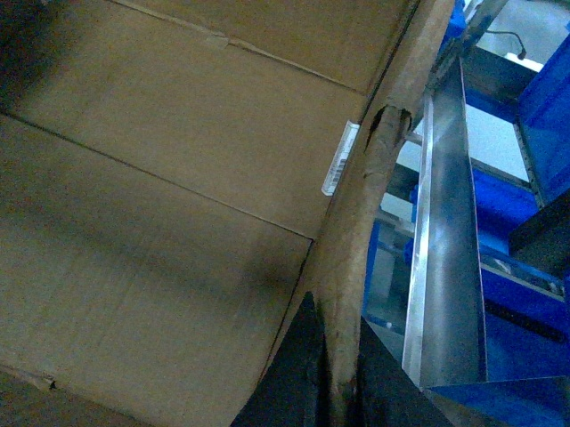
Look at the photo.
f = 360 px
**Is the camera more than 28 cm away from the spot at <61, 379>?**
no

**Is the camera more than 10 cm away from the spot at <77, 247>?**
yes

**Is the camera more than 31 cm away from the spot at <10, 279>?**
no

**Is the camera more than 100 cm away from the spot at <541, 196>?**
no

**Is the camera more than 50 cm away from the spot at <184, 330>?**
no

